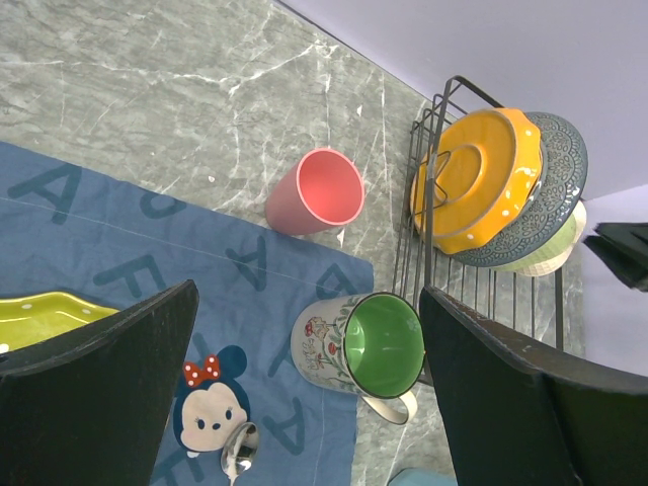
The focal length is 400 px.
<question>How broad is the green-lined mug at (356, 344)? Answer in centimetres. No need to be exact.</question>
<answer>roughly 14 centimetres</answer>
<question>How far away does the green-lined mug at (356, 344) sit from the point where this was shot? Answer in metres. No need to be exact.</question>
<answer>The depth is 0.47 metres.</answer>
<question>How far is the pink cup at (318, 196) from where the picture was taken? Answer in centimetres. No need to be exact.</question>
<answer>45 centimetres or so.</answer>
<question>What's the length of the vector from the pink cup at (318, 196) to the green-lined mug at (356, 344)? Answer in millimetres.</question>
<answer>It comes to 180 millimetres.</answer>
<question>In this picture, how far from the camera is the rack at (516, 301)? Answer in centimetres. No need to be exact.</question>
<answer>Estimated at 69 centimetres.</answer>
